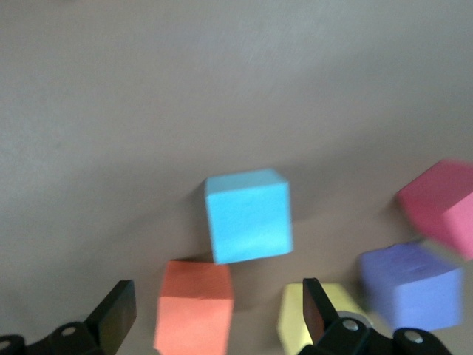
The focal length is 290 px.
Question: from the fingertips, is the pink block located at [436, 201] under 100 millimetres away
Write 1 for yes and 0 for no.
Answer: 0

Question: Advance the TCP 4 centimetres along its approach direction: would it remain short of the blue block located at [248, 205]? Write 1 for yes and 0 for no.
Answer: 1

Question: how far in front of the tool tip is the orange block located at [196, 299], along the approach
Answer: Around 6.0 centimetres.

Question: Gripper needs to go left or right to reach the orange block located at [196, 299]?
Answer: Left.

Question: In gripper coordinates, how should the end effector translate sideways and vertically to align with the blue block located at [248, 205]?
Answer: 1.9 centimetres to the right and 3.4 centimetres up.

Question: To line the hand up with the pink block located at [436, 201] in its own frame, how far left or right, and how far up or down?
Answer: 18.7 centimetres to the right and 2.9 centimetres up.

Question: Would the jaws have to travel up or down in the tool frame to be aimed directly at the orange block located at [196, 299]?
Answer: Down.

